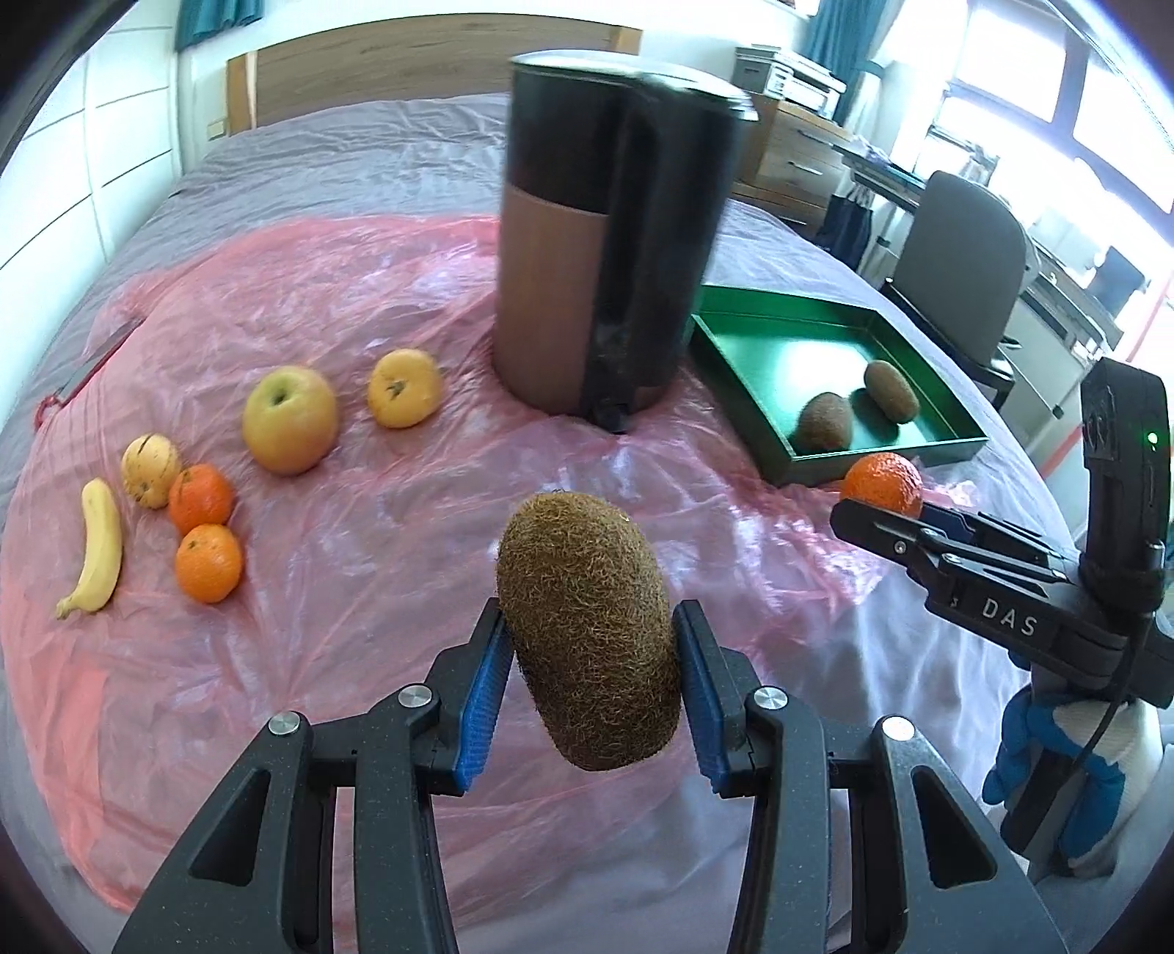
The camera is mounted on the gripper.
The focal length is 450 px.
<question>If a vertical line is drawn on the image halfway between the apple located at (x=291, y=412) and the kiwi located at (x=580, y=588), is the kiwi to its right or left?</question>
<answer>right</answer>
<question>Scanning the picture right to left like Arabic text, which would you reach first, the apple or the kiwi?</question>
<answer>the kiwi</answer>
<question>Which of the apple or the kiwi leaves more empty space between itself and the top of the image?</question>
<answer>the kiwi</answer>
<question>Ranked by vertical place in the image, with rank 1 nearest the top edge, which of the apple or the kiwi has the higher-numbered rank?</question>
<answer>the kiwi</answer>
